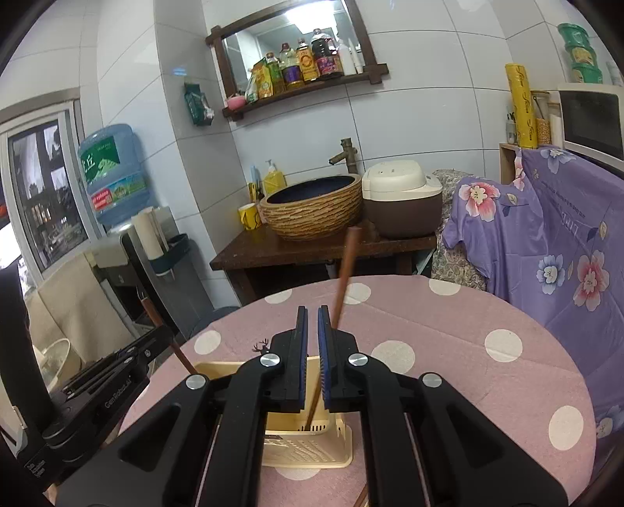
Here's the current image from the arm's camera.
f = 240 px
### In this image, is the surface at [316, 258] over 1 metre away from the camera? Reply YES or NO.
NO

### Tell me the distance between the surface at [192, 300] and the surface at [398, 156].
about 1.118 metres

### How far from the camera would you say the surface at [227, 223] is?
about 1.002 metres

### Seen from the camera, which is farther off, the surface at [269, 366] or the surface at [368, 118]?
the surface at [368, 118]

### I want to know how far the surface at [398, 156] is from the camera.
about 0.958 metres

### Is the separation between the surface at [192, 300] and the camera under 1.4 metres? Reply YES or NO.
YES

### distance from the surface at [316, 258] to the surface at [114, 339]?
about 1.000 metres

